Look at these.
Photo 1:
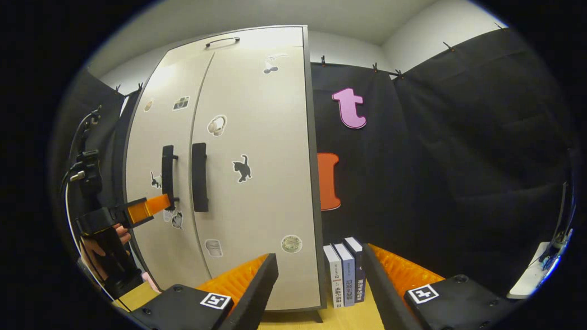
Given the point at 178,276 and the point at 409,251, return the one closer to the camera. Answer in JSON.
{"answer": "point at 178,276"}
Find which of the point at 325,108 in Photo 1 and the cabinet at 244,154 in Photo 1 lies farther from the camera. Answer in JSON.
{"answer": "point at 325,108 in Photo 1"}
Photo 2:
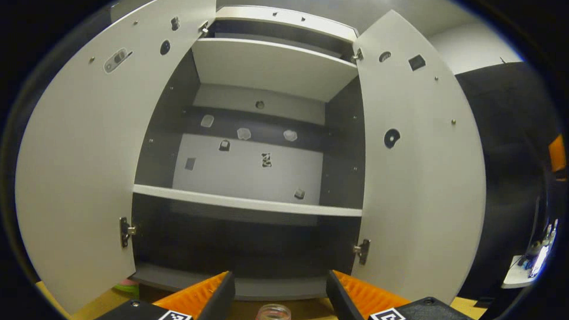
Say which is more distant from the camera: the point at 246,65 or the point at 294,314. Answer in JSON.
{"answer": "point at 246,65"}
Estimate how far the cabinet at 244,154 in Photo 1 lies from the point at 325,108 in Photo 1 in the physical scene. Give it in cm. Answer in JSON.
{"answer_cm": 70.7}
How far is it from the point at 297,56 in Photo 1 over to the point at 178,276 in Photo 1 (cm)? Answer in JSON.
{"answer_cm": 71.2}
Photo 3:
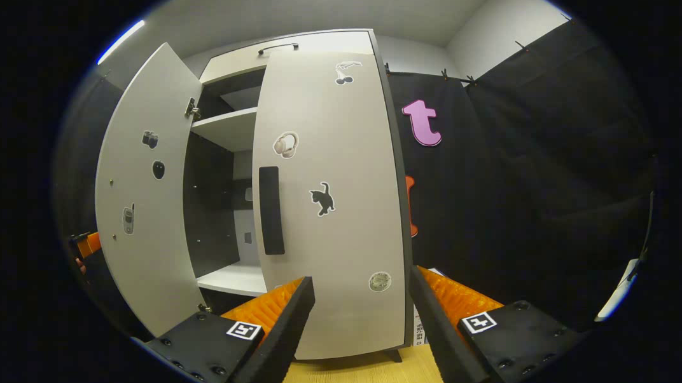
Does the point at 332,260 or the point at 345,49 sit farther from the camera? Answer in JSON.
{"answer": "point at 345,49"}
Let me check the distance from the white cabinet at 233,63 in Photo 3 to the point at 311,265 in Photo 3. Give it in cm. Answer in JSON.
{"answer_cm": 62.0}
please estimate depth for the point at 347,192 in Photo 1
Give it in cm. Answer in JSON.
{"answer_cm": 85.9}
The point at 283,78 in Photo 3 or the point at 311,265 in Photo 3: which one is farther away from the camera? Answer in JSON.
{"answer": "point at 283,78 in Photo 3"}
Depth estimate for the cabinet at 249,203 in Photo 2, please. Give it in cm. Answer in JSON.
{"answer_cm": 30.5}
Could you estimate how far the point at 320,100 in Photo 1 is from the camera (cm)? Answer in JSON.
{"answer_cm": 92.4}
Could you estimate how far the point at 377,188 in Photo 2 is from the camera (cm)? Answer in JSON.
{"answer_cm": 33.4}
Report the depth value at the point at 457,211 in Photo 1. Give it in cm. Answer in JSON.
{"answer_cm": 63.0}
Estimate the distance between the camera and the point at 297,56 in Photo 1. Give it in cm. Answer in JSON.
{"answer_cm": 41.3}
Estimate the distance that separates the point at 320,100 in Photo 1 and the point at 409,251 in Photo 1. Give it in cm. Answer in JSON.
{"answer_cm": 117.4}
